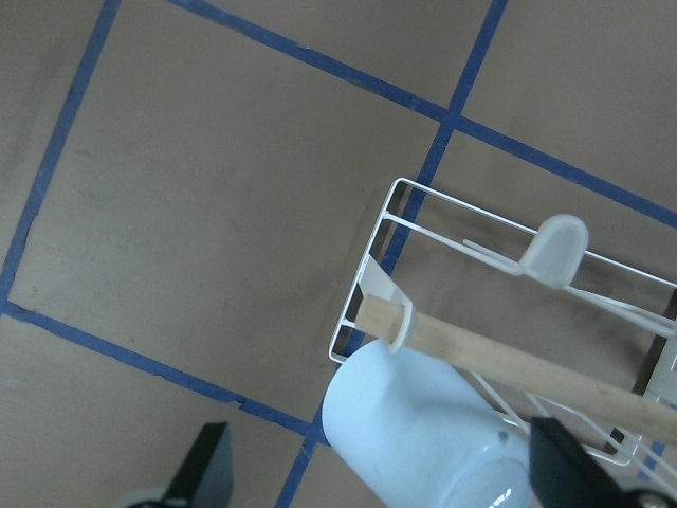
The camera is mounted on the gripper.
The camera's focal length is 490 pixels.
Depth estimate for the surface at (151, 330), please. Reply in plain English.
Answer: 34.2 cm, roughly.
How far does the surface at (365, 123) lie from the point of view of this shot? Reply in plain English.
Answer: About 33.4 cm.
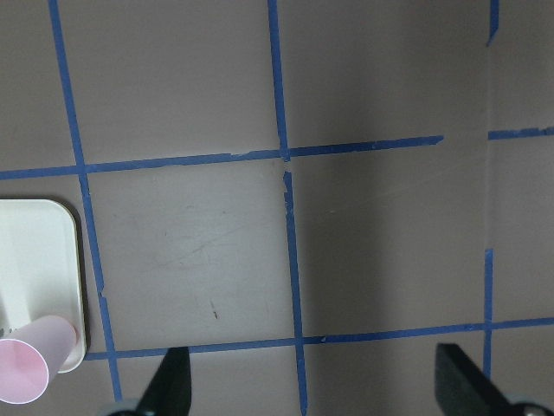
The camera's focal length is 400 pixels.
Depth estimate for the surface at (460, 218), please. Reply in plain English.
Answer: 48.7 cm, roughly.
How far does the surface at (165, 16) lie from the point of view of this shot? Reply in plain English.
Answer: About 44.4 cm.
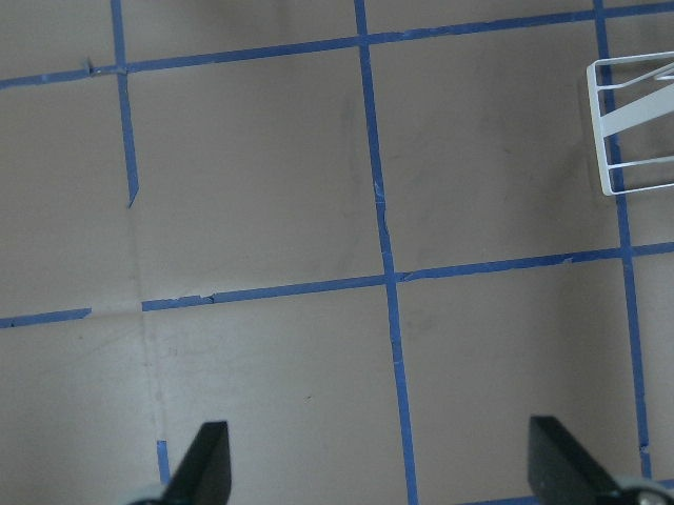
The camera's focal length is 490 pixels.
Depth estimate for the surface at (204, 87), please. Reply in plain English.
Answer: 48.9 cm, roughly.
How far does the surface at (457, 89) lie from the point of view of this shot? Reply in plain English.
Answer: About 48.8 cm.
